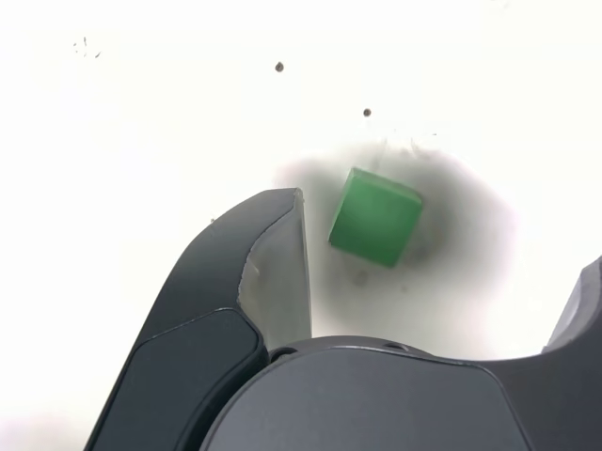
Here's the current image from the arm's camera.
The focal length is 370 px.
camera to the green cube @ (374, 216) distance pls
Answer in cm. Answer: The depth is 20 centimetres.
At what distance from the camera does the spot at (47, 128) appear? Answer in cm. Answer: The depth is 25 centimetres.
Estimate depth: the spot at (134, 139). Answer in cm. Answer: Around 24 centimetres.
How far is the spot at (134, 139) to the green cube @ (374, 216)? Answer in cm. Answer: About 16 centimetres.
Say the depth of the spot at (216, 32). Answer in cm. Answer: Looks like 22 centimetres.
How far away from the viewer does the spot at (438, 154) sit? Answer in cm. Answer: About 22 centimetres.
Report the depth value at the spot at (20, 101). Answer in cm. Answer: Approximately 24 centimetres.
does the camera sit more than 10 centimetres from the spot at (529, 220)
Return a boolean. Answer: true
